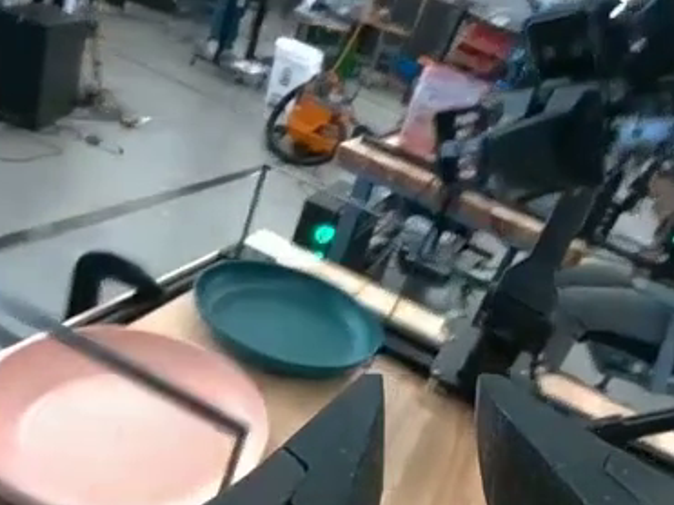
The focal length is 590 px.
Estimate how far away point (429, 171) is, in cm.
186.3
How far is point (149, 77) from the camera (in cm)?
507.0
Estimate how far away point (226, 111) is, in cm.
506.6
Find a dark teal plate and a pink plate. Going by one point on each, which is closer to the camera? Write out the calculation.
Dark teal plate: at (284, 320), depth ≈ 62.9 cm
Pink plate: at (91, 445), depth ≈ 41.1 cm
Depths: 41.1 < 62.9
Answer: pink plate
